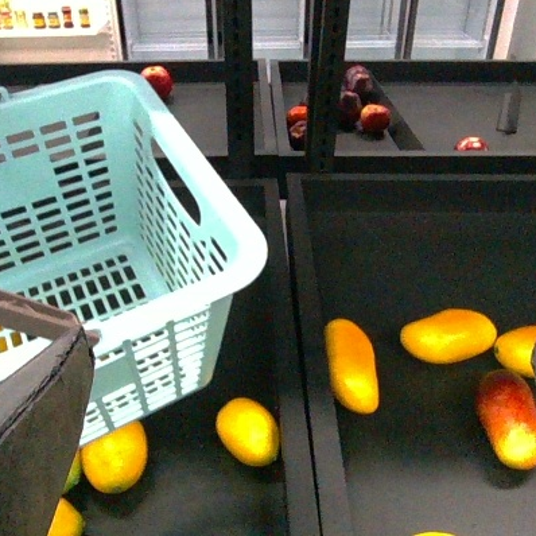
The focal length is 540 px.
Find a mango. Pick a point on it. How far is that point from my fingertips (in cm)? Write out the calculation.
Where the fingertips would meet: at (297, 339), depth ≈ 10.0 cm
Mango: at (511, 419), depth ≈ 55.9 cm
Ahead = object depth - fingertip depth = 55.9 - 10.0 = 45.9 cm
Right of the fingertips ≈ 26.0 cm
Down from the fingertips ≈ 18.8 cm
Straight-line distance = √(ahead² + right² + down²) = √(45.9² + 26.0² + 18.8²) = 56.0 cm
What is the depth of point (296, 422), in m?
0.552
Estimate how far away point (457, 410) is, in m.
0.617
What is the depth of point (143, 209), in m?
0.571
